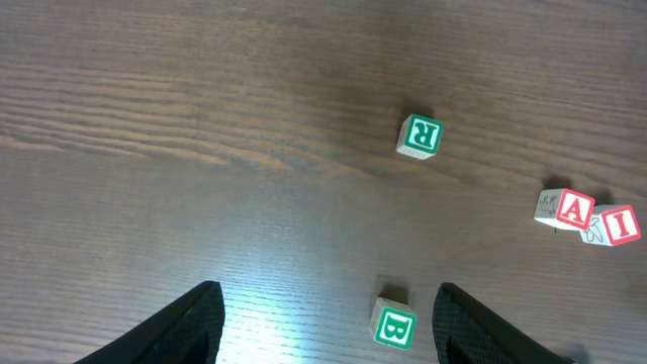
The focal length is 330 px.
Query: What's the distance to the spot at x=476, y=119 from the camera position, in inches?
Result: 12.6in
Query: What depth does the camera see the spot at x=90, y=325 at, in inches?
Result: 11.5in
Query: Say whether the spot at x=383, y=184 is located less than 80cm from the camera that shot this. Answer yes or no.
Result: yes
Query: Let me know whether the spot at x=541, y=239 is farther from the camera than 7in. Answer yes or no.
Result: yes
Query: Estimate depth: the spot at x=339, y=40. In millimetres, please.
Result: 321mm
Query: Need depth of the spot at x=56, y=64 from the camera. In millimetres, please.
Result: 311mm
